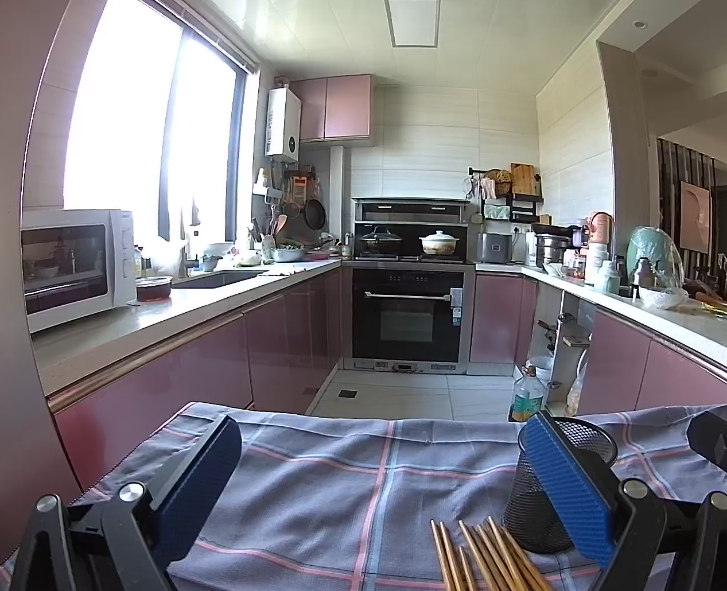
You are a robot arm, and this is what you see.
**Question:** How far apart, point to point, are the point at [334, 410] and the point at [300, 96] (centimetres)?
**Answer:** 236.6 cm.

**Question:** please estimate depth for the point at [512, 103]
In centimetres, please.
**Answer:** 249.4 cm.

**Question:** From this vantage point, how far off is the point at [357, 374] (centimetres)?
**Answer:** 240.8 cm.

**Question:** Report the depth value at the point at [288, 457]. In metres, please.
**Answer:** 0.364 m.

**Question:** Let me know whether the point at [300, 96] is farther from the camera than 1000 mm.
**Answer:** Yes.

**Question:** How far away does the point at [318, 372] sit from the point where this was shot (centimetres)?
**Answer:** 197.3 cm.

